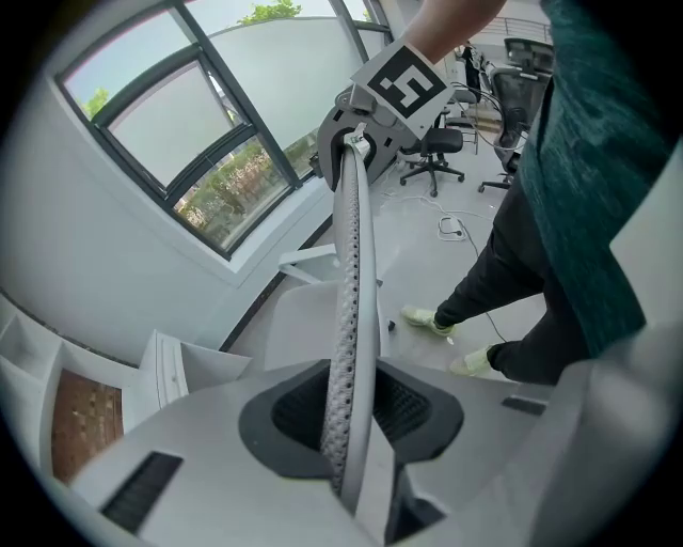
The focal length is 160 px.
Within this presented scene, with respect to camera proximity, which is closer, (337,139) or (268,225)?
(337,139)

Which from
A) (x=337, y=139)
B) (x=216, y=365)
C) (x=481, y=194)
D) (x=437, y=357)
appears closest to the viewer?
(x=337, y=139)

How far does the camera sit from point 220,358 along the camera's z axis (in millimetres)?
916

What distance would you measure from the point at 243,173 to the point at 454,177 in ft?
6.26

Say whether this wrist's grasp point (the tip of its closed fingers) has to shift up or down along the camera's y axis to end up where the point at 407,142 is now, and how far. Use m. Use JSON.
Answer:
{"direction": "up", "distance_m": 0.212}

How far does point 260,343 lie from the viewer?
1197 mm

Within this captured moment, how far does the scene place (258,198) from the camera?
129.7cm

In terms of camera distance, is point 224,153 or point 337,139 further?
point 224,153

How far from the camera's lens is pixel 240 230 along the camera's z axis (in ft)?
4.29

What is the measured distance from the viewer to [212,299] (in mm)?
1018

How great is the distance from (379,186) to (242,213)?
1.37 m

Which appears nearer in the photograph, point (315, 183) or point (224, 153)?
point (224, 153)

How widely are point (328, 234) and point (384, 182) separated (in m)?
0.85

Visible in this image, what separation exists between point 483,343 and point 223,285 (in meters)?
1.76

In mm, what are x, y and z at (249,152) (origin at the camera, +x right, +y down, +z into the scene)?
(-769, -1000, 1012)

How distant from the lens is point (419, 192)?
1.30 meters

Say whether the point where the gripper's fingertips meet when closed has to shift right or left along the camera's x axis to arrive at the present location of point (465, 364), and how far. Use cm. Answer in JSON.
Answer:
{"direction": "right", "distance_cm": 62.4}

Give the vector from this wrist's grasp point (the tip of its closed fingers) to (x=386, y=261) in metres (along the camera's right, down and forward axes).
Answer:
(0.307, -0.151, 1.034)

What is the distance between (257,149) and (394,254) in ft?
4.63

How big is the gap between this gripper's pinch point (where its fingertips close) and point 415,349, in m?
0.92

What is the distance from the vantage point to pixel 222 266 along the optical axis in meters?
1.00

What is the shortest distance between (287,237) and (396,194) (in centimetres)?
108.0

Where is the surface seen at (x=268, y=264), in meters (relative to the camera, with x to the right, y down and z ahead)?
(-0.630, -0.086, 1.277)

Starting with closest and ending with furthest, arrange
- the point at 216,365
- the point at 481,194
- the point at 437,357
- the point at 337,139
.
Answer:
1. the point at 337,139
2. the point at 437,357
3. the point at 216,365
4. the point at 481,194

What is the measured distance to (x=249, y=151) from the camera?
1.01 meters

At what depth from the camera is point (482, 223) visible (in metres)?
0.94

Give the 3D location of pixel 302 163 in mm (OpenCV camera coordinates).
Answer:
(-399, -1080, 1362)
